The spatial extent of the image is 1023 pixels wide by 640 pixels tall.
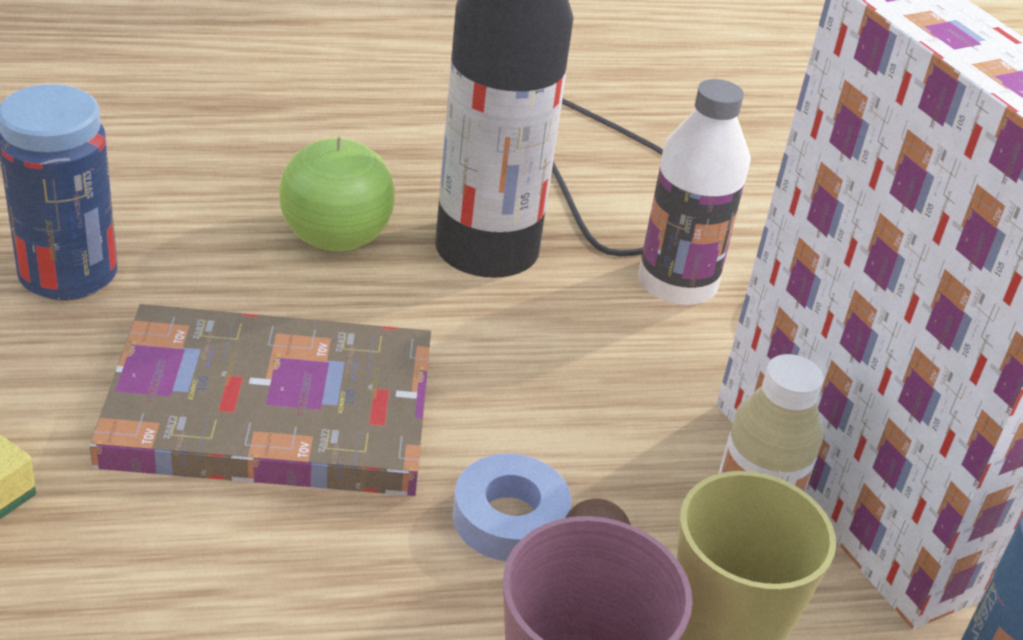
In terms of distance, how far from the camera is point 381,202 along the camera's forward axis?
955 millimetres

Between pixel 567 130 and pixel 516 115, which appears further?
pixel 567 130

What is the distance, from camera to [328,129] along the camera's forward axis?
1.109m

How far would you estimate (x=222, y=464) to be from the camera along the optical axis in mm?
800

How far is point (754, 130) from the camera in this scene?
1177 mm

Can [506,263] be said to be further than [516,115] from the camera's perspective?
Yes

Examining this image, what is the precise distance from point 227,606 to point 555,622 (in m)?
0.176

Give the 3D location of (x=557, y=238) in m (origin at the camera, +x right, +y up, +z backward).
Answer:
(0.034, 0.060, -1.028)

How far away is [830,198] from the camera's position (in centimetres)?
75.4

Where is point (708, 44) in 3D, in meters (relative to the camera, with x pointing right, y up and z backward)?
(0.181, 0.254, -1.288)

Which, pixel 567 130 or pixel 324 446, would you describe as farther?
pixel 567 130

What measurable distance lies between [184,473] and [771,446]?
1.093 ft

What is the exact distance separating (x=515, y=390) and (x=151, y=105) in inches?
16.48

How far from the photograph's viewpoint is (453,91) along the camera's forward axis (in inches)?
35.95

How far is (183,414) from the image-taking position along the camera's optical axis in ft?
2.686

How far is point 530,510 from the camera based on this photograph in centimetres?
81.6

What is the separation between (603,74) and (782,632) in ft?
2.131
